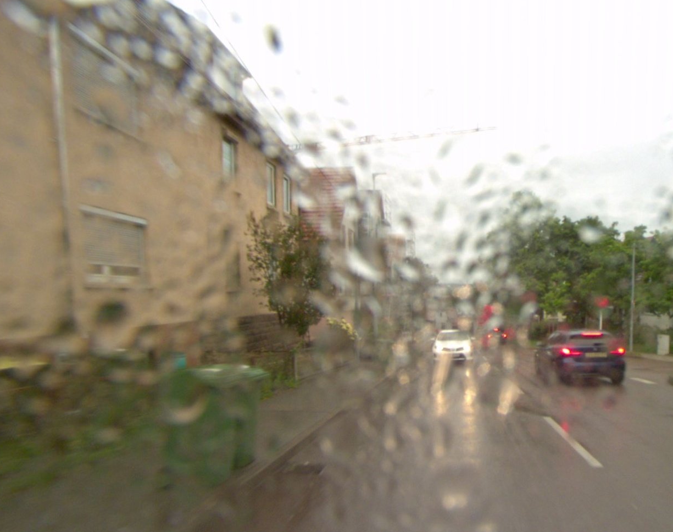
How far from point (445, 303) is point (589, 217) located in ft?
118

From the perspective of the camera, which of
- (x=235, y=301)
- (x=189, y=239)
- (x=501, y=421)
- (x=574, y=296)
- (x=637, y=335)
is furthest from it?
(x=574, y=296)

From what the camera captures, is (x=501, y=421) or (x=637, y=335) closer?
(x=501, y=421)

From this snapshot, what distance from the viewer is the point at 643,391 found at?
10.1 metres

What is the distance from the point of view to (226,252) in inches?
585

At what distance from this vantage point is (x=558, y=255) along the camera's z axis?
1655 inches

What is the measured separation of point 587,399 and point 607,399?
445mm

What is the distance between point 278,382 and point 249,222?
511 cm

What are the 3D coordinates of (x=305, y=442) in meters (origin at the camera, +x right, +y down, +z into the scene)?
(-0.38, 2.44, 6.96)

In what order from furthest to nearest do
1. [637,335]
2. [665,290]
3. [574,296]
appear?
[574,296] > [637,335] > [665,290]

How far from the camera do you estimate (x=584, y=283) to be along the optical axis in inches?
1513

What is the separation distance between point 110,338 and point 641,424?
365 inches

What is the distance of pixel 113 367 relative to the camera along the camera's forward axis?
872 centimetres

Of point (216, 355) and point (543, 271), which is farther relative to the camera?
point (543, 271)

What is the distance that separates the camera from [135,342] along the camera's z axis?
34.8 feet

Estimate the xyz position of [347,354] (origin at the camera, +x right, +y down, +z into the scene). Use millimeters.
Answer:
(533, 3164, 18055)

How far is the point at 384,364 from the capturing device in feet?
53.0

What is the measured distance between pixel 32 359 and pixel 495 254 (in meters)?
39.3

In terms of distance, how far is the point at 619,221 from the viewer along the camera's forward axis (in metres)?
42.1

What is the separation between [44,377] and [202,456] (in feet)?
11.8

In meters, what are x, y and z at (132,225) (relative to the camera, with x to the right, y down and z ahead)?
(-3.62, -0.68, 10.81)

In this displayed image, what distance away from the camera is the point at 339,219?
87.2 ft

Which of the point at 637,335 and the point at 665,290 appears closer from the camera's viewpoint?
the point at 665,290
